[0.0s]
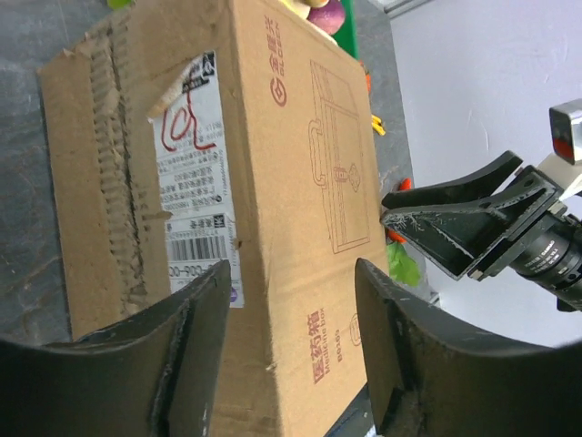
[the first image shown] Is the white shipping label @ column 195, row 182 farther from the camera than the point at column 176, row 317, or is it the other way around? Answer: white shipping label @ column 195, row 182
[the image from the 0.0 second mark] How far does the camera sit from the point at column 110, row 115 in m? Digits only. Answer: 0.221
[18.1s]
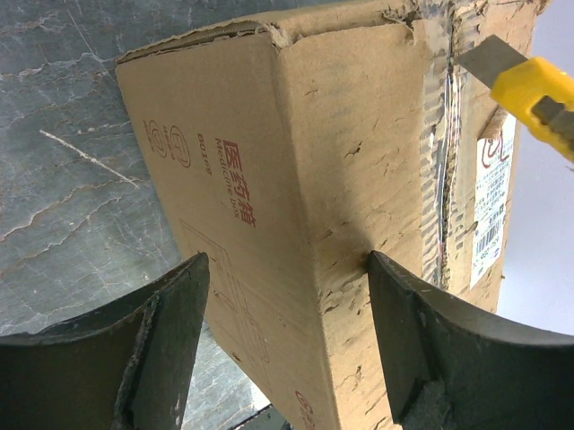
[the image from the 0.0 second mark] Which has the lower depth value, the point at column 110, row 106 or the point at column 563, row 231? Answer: point at column 110, row 106
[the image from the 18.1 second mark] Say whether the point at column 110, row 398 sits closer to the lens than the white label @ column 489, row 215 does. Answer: yes
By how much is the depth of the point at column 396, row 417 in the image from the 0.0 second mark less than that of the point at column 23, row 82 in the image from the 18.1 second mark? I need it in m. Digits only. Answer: 0.117
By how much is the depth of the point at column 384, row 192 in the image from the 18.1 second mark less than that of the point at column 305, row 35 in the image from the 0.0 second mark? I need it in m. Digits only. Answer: 0.091
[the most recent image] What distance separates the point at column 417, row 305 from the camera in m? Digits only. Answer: 0.092
